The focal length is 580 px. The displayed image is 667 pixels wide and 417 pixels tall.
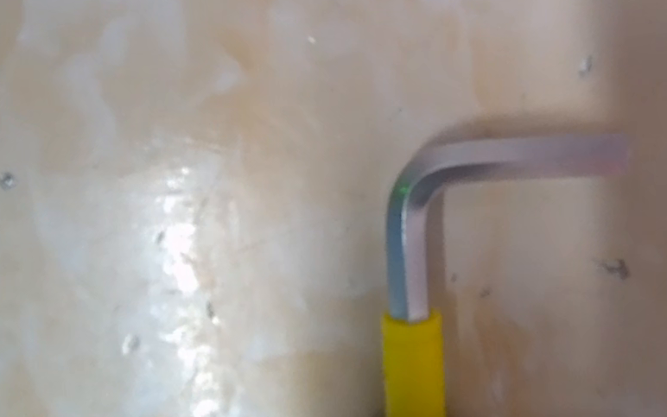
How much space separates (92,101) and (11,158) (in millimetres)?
15

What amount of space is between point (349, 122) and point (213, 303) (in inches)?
1.35

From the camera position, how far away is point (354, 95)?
8.6cm

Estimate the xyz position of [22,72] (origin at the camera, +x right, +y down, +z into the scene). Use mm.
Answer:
(-45, -19, 91)

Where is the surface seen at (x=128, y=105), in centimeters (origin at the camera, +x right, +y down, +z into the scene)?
(-3.0, -1.5, 9.1)

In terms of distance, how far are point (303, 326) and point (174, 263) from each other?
0.022 meters

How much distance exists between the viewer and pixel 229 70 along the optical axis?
8.8 cm

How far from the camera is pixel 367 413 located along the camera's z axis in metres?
0.098

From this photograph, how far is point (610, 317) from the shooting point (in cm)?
8.9

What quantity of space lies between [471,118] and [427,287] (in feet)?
0.084

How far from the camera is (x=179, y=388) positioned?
10.0cm

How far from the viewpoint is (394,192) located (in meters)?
0.087

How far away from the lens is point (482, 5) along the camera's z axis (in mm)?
81

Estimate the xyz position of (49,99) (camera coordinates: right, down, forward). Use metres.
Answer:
(-0.041, -0.016, 0.092)

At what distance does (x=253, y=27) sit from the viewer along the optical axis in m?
0.086

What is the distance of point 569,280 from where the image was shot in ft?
0.291

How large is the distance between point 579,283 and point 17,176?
0.088 m

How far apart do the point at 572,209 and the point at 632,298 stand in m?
0.017
